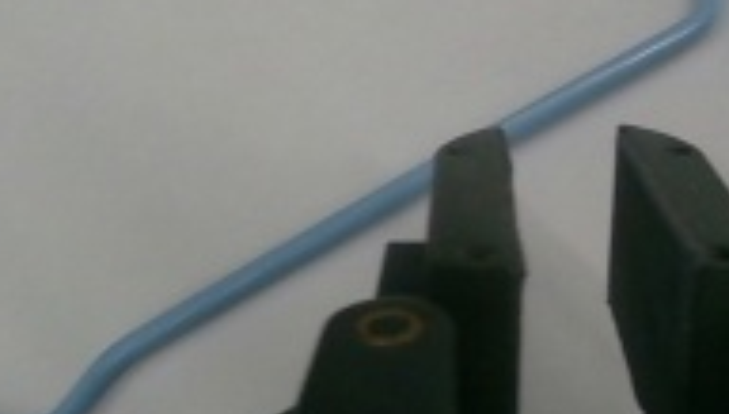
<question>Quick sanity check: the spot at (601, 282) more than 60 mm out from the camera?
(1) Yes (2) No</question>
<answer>1</answer>
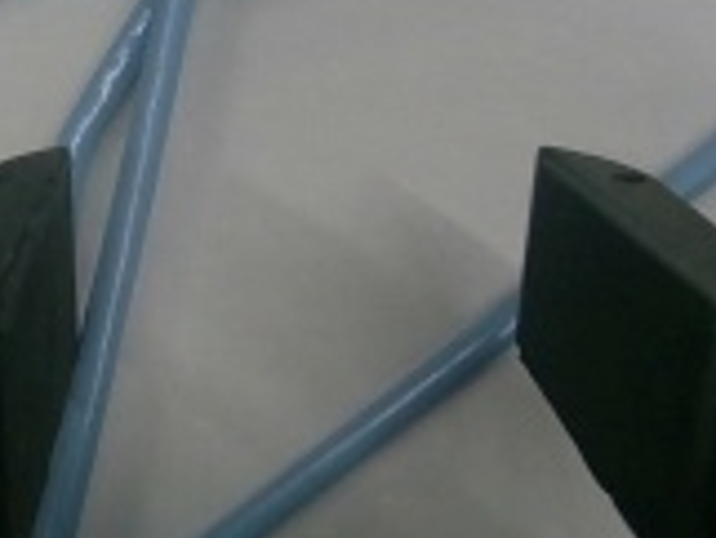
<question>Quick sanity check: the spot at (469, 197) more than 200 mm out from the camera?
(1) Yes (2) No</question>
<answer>2</answer>
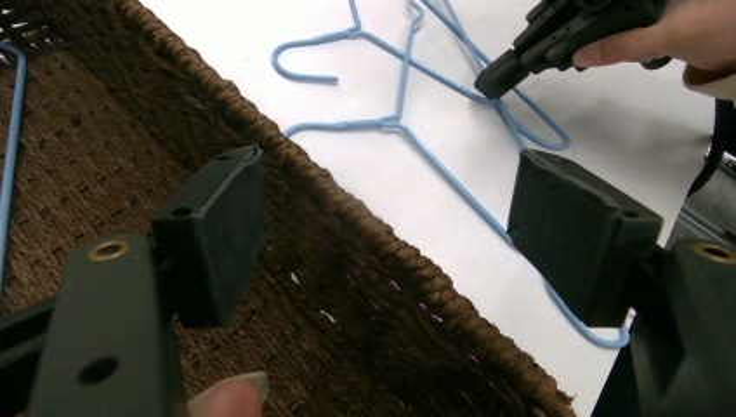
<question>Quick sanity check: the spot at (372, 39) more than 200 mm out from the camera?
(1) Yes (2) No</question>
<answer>1</answer>
